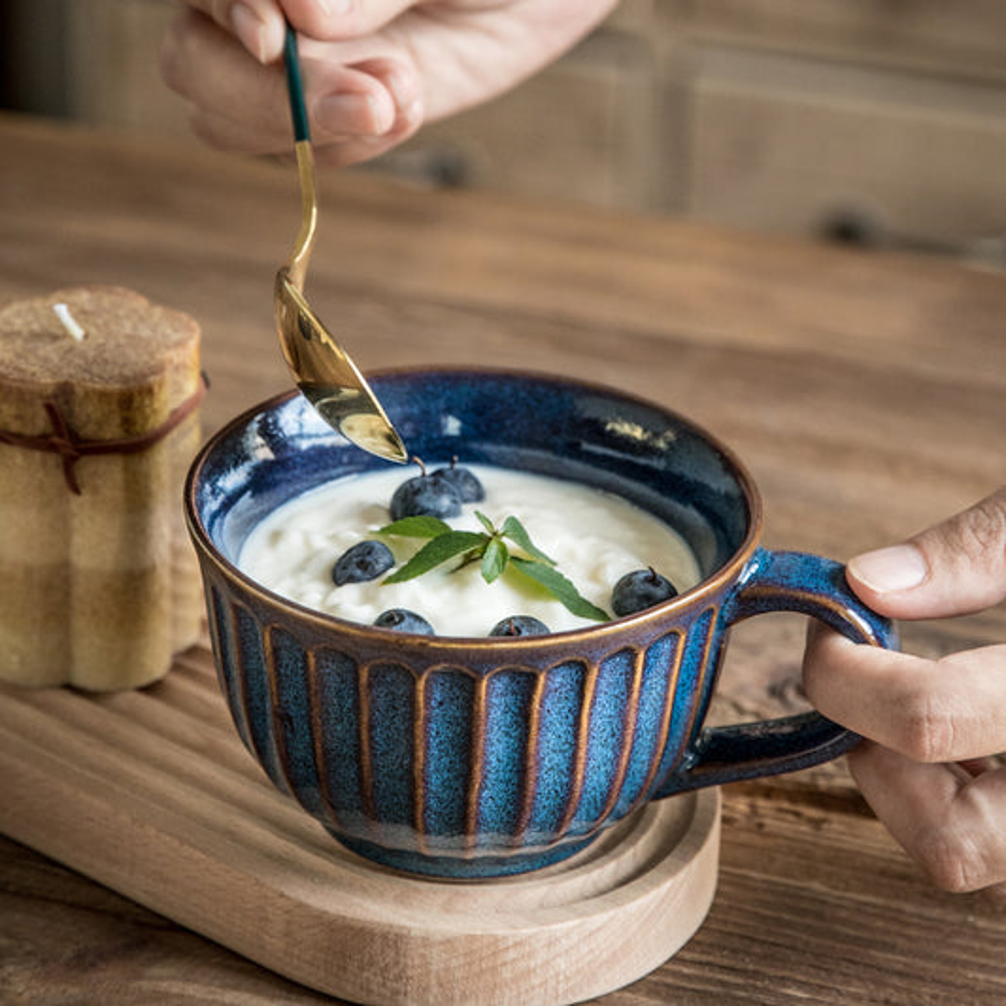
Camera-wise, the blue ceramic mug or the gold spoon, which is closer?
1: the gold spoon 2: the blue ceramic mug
2: the blue ceramic mug

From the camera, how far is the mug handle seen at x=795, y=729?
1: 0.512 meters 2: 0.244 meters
1: 0.512 meters

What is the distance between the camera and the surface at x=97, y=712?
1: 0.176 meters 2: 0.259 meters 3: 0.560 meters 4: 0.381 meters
3: 0.560 meters

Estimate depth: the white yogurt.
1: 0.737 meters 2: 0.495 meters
2: 0.495 meters

